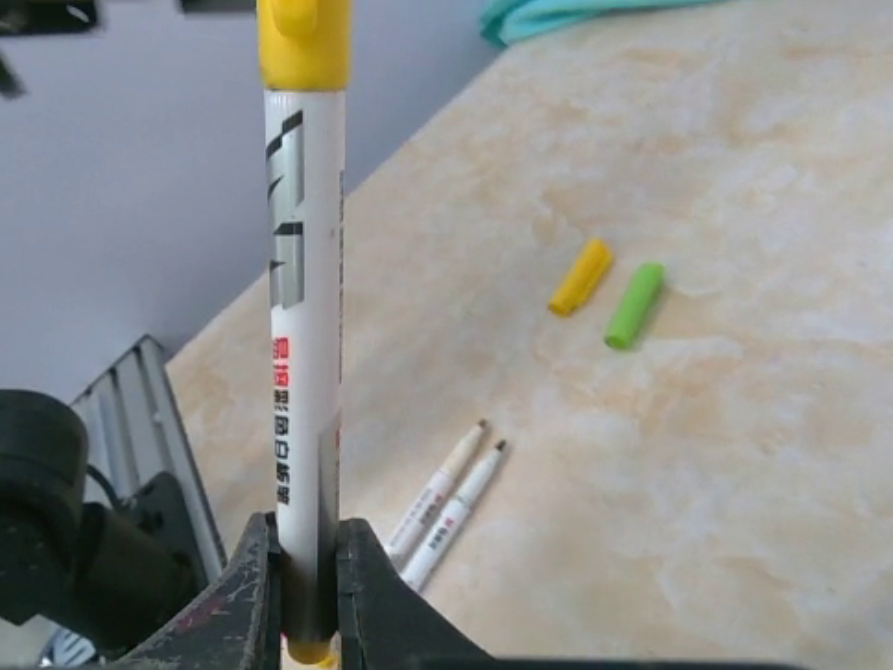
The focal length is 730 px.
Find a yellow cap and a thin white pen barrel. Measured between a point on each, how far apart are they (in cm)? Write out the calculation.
Yellow cap: pixel (305, 28), depth: about 8.2 cm
Thin white pen barrel: pixel (305, 120), depth: about 8.7 cm
Offset across the image: about 0.9 cm
Depth offset = 8.7 - 8.2 = 0.5 cm
Total distance = sqrt(offset across the image^2 + depth offset^2) = sqrt(0.9^2 + 0.5^2) = 1.0 cm
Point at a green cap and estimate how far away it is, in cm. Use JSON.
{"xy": [644, 287], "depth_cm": 31.6}
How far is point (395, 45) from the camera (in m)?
0.59
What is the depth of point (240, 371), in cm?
50.8
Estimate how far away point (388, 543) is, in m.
0.32
